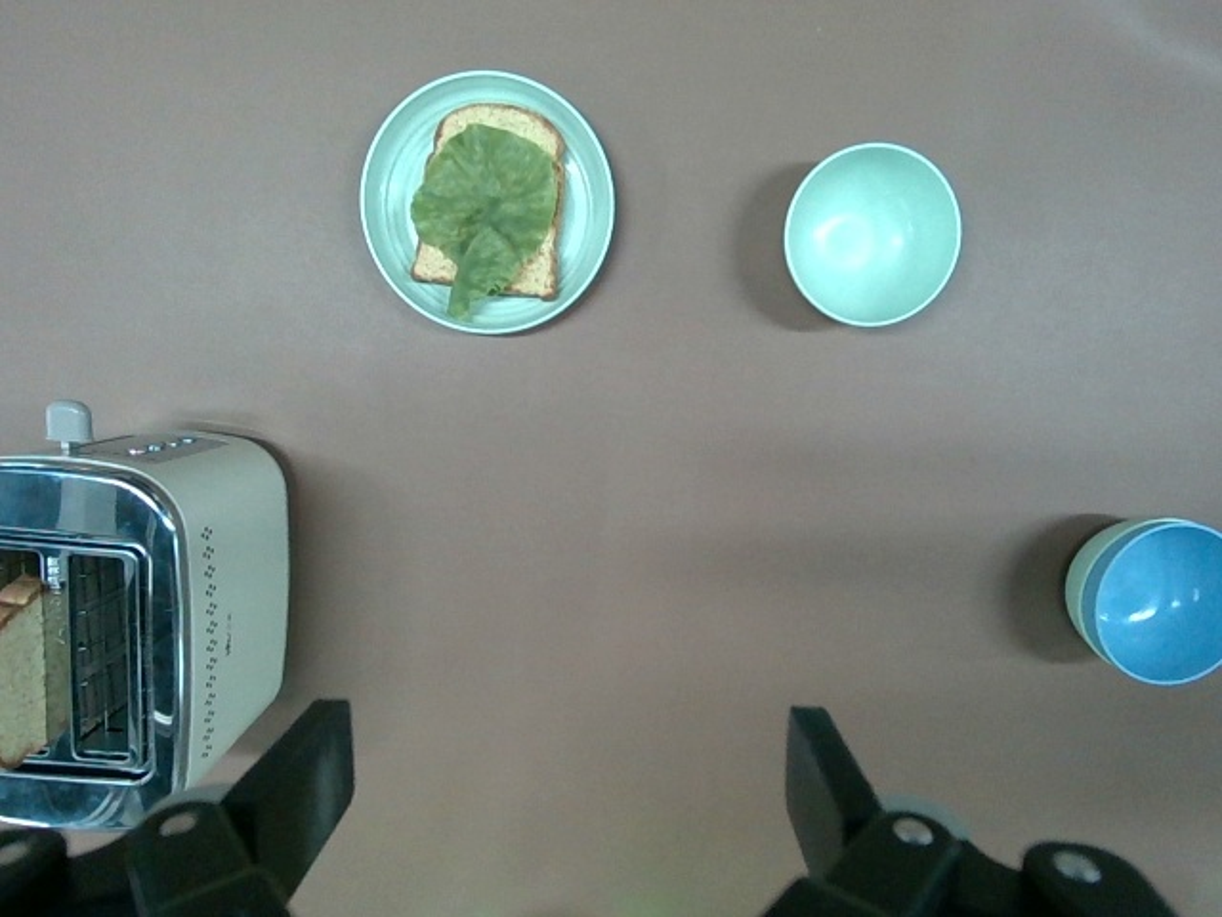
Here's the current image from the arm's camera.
The breadth of the green plate at pixel <392, 176> is about 20.0 centimeters.
From the image, the width of the green bowl at pixel <871, 220> is estimated at 13.3 centimeters.
